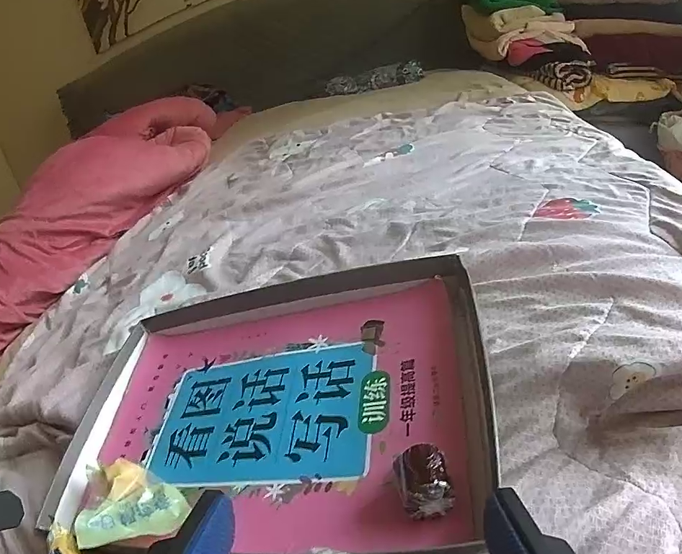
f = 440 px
distance camera to the green-wrapped snack (inches) = 9
pink duvet visible = Yes
small dark-wrapped snack position in the image = [425, 471]
shallow dark-rimmed box pixel = [483, 380]
the surface at [220, 107] depth value (inches) = 74
measured depth of the surface at [204, 468] (inches) = 10
